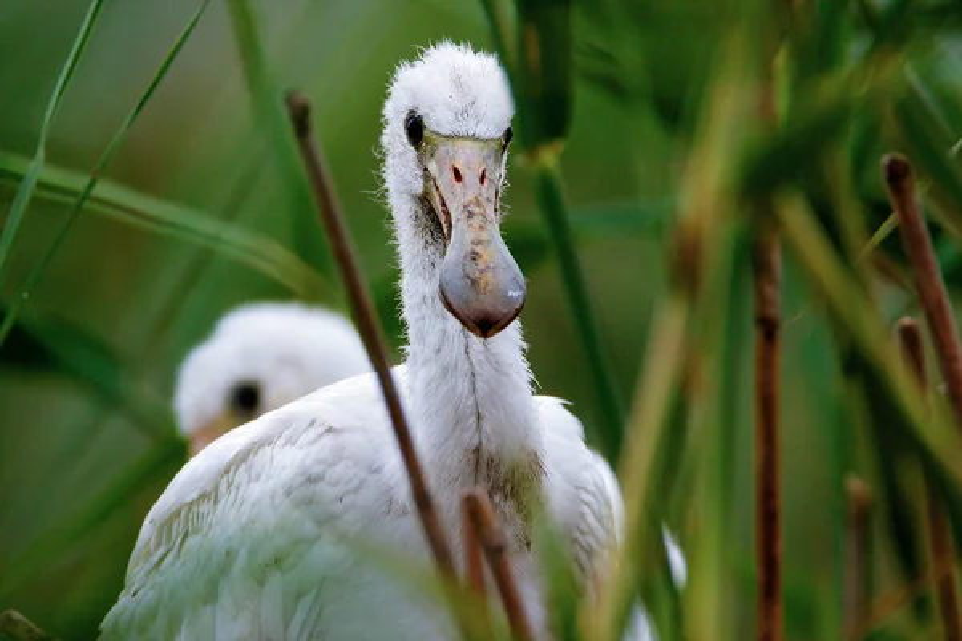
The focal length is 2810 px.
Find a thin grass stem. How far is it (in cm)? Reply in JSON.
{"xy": [369, 337], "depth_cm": 125.2}
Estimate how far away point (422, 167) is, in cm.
185.3
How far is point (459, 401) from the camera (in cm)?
176.7
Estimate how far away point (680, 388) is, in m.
1.25
